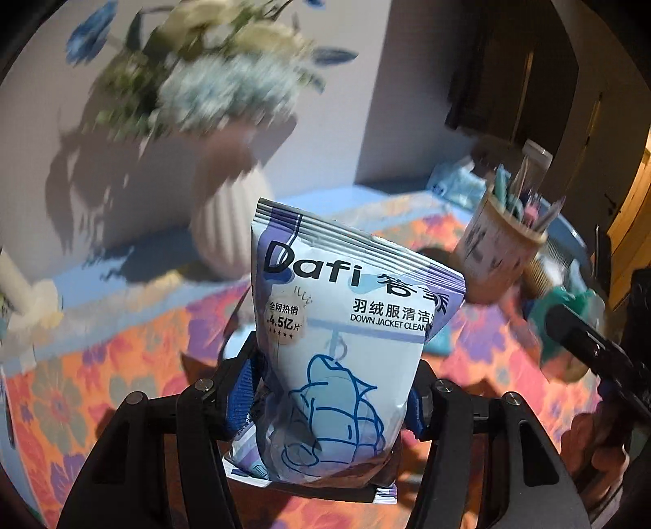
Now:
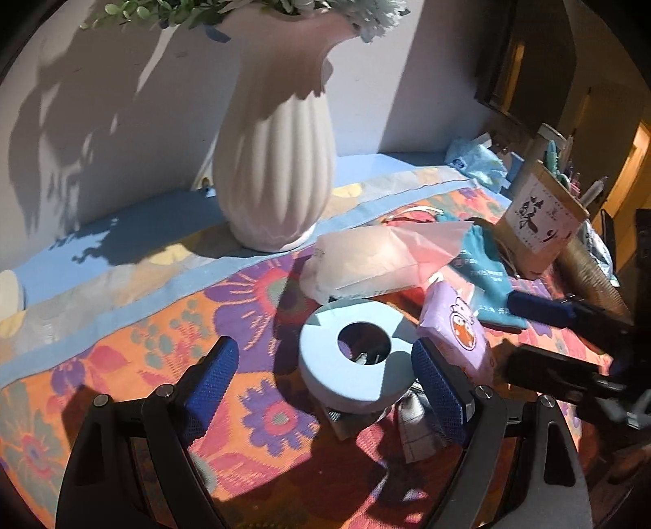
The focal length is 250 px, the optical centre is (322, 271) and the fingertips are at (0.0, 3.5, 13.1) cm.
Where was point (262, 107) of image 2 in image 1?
[208, 188]
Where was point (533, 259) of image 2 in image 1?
[479, 288]
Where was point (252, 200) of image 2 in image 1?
[209, 249]
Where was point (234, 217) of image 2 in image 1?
[204, 257]
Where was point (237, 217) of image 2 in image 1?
[206, 257]
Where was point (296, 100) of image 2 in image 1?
[229, 182]
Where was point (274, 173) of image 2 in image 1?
[221, 232]
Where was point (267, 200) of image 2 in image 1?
[219, 250]
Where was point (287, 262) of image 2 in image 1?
[242, 290]
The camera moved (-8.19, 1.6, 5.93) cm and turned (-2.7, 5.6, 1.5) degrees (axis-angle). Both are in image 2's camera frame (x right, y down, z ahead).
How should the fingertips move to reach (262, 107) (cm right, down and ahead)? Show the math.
In image 1: (208, 188)
Lens distortion: too large to triangulate
Estimated depth ≈ 11.3 cm
Right of the camera ≈ -3.3 cm
Down from the camera ≈ -9.1 cm
From the fingertips = (right, down, depth) − fingertips = (-3.3, -9.1, 11.3) − (0.0, 3.5, 13.1) = (-3.3, -12.6, -1.8) cm
Between the fingers? no
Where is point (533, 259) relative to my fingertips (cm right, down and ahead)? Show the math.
In image 1: (479, 288)
Lens distortion: too large to triangulate
Estimated depth ≈ 21.4 cm
Right of the camera ≈ 24.6 cm
Down from the camera ≈ -1.4 cm
From the fingertips = (right, down, depth) − fingertips = (24.6, -1.4, 21.4) − (0.0, 3.5, 13.1) = (24.6, -4.9, 8.3) cm
Between the fingers? no
